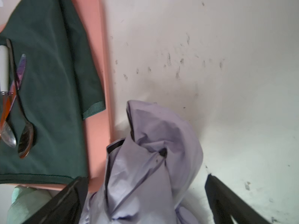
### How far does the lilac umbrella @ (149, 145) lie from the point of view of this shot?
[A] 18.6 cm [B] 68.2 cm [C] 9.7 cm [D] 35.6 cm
C

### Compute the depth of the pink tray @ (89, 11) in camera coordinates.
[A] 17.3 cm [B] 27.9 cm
A

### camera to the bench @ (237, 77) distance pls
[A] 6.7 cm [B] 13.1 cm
B

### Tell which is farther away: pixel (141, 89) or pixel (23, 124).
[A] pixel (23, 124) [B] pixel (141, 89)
A

